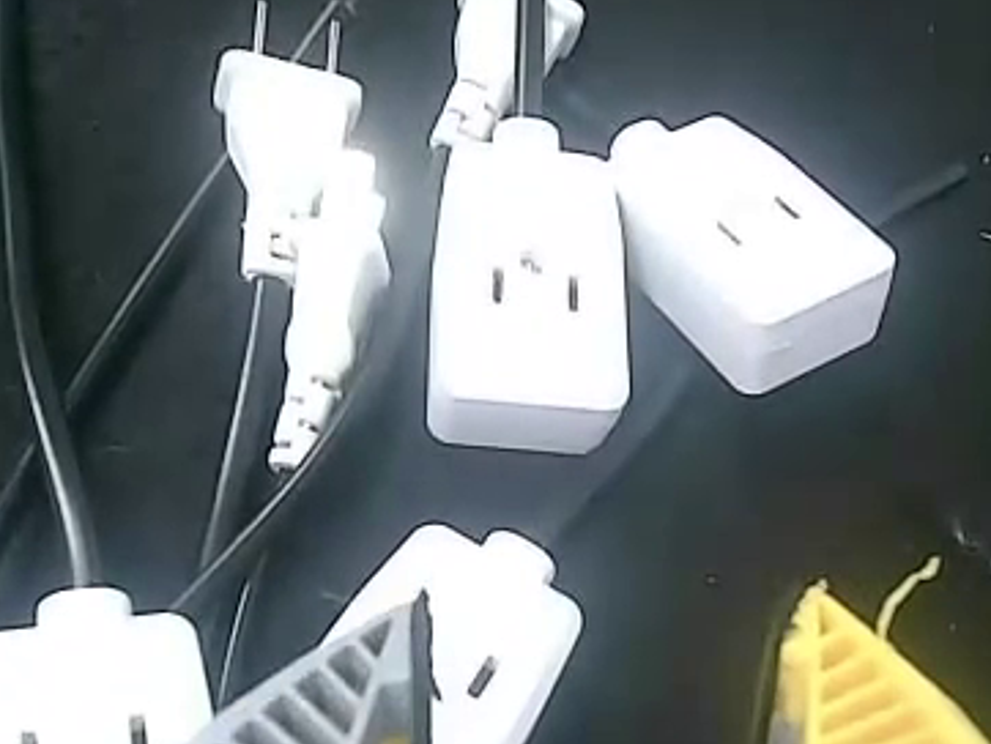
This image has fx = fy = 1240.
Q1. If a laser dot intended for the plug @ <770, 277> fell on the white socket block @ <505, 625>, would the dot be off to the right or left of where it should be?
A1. left

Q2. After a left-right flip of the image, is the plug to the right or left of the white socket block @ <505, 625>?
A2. left

